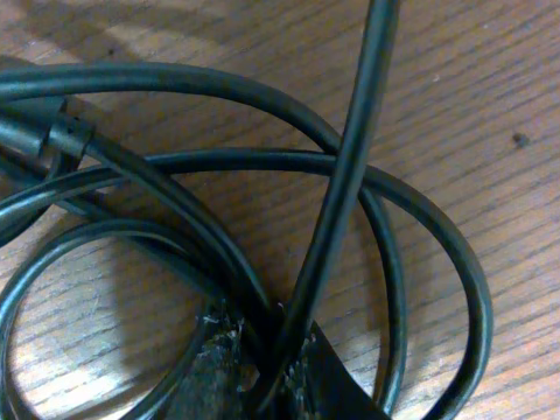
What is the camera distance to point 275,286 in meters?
0.096

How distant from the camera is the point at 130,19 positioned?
83 mm

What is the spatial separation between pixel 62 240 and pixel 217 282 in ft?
0.123

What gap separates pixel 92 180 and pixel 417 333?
0.088 meters

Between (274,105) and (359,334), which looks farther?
(359,334)

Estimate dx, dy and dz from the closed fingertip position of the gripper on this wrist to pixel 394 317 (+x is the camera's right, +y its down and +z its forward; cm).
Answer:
(3.7, -0.7, 0.3)

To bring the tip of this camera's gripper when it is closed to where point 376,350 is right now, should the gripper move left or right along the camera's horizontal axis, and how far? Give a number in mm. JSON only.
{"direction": "right", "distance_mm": 33}

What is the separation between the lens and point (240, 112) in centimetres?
8.9

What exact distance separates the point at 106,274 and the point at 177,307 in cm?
2.0

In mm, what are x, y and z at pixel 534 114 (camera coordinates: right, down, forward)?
(61, -23, 95)

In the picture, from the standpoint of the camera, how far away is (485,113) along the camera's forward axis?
0.094 meters

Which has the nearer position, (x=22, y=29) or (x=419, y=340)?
(x=22, y=29)

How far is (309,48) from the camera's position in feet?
0.289

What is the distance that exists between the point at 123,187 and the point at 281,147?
0.039 m

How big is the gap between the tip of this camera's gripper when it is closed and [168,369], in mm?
22

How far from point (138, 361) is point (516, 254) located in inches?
3.95

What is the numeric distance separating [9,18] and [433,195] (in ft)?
0.354

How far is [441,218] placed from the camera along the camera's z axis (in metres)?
0.092

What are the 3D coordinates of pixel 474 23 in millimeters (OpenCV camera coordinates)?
(45, -43, 91)

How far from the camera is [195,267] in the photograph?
8.9 cm

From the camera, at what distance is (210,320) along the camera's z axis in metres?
0.089

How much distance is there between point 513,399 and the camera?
0.349 feet

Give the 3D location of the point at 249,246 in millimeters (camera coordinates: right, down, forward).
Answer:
(-8, 9, 94)
